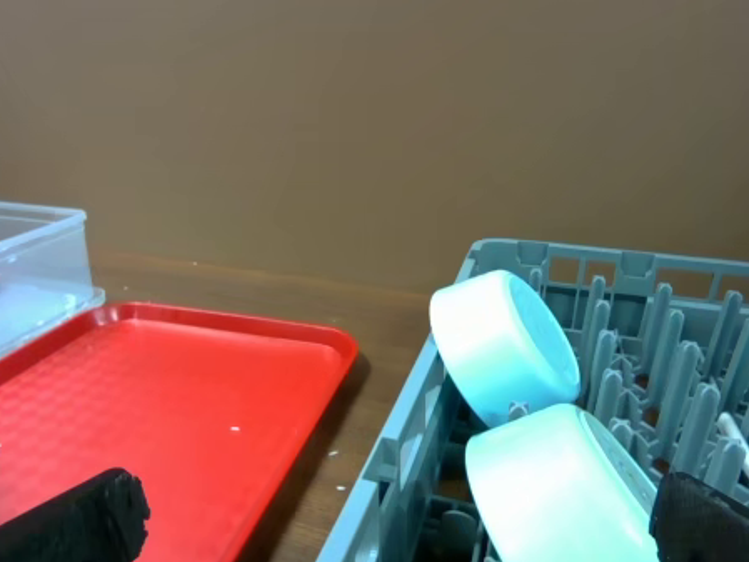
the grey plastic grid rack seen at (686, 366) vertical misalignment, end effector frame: 11.8 centimeters down.
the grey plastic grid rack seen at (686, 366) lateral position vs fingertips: 19.2 centimeters to the right.
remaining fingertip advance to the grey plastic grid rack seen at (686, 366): 23.7 centimeters.
